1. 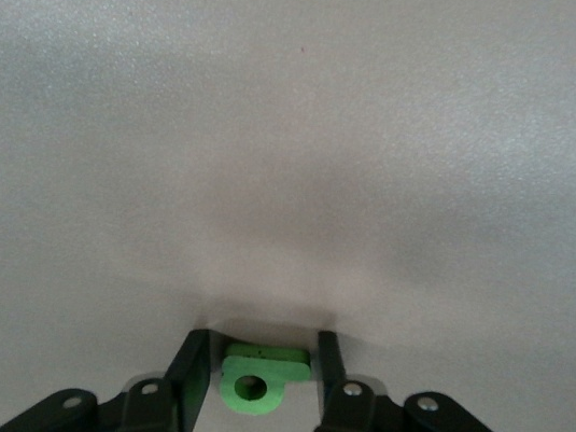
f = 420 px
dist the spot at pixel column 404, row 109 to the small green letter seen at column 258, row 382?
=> 11.1 cm
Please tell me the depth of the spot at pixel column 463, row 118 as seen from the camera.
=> 13.5 cm
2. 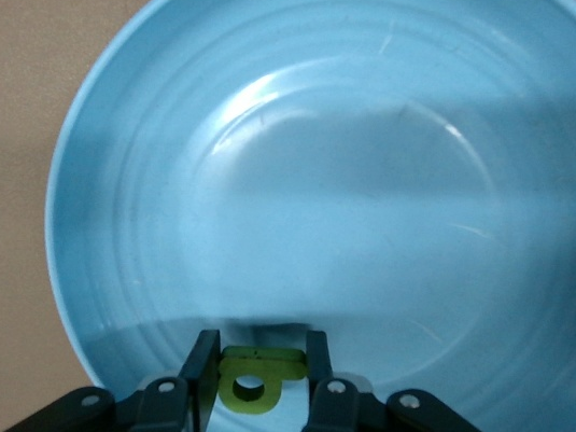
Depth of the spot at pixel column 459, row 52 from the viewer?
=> 13.2 cm
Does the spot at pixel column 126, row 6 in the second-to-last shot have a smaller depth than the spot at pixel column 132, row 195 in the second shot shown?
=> yep
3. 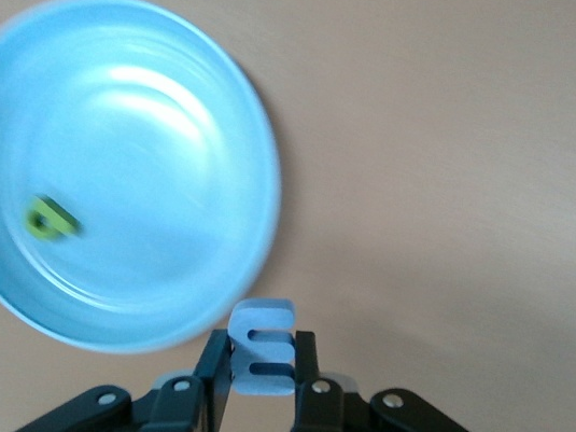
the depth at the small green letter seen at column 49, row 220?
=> 25.4 cm
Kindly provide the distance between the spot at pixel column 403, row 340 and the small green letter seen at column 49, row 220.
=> 22.8 cm
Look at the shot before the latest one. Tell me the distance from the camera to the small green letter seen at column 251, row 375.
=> 14.8 cm
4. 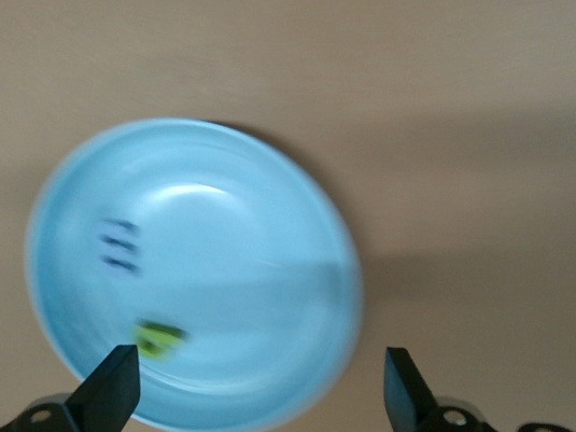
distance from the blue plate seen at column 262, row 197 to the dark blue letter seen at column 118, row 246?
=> 9.9 cm
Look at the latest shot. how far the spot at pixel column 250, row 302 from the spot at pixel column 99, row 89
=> 15.9 cm
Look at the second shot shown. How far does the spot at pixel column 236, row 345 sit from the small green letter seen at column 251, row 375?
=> 1.3 cm
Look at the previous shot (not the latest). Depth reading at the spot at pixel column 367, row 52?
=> 23.5 cm
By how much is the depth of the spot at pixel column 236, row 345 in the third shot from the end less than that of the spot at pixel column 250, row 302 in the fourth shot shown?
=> 10.9 cm
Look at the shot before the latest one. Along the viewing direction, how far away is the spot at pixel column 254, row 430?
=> 27.1 cm
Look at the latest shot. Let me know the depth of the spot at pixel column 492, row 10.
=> 21.6 cm
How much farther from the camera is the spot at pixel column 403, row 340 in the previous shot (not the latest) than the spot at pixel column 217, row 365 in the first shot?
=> 9.7 cm
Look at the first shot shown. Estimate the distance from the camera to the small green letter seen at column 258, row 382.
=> 15.7 cm
